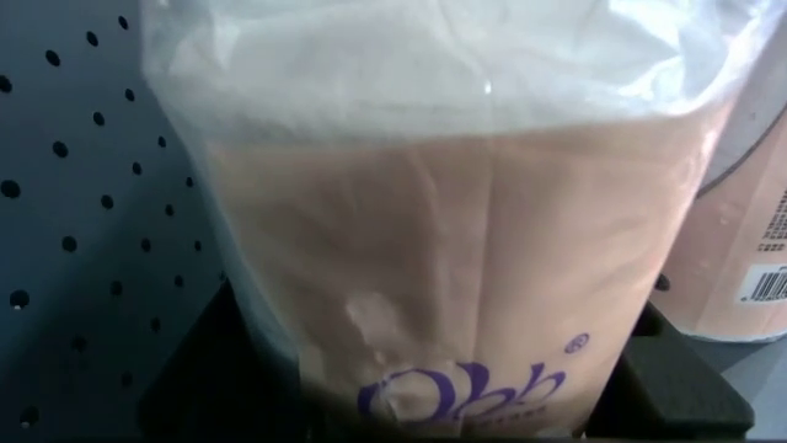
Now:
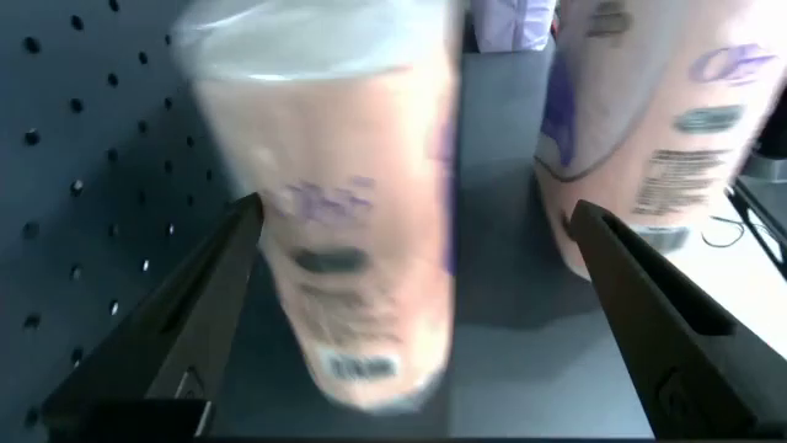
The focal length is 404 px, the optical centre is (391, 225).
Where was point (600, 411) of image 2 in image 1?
out of view
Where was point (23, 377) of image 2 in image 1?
out of view
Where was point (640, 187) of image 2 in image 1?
[770, 218]
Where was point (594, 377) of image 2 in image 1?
out of view
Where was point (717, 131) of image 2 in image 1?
out of view
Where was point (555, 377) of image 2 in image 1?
out of view
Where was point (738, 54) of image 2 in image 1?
out of view
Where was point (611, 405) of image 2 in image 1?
out of view
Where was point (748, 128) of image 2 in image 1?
out of view
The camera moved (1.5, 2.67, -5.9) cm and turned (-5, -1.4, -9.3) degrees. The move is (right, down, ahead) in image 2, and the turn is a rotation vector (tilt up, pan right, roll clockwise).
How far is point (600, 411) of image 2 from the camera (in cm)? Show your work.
Same point in image 1: out of view, so can't triangulate
Depth by eye ≈ 20.8 cm
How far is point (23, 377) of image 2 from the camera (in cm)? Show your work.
Same point in image 1: out of view, so can't triangulate
Depth by eye ≈ 14.7 cm
